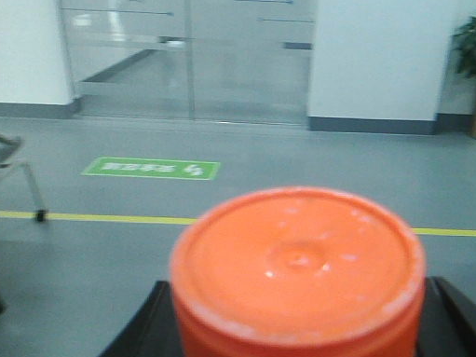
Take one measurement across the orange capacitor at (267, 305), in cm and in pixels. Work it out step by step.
True span ≈ 4.4 cm
Edge pixels: (174, 305), (421, 305)
Span in pixels = 421 − 174 = 247 px
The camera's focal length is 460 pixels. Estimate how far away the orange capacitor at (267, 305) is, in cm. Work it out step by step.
Depth = focal length × true span / span in pixels = 460 × 4.4 / 247 = 8.2 cm
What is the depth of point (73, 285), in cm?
175.8
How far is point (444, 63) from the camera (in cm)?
333.3
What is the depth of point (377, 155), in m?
3.127
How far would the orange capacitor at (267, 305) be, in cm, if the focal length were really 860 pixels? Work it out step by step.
Depth = focal length × true span / span in pixels = 860 × 4.4 / 247 = 15.3 cm
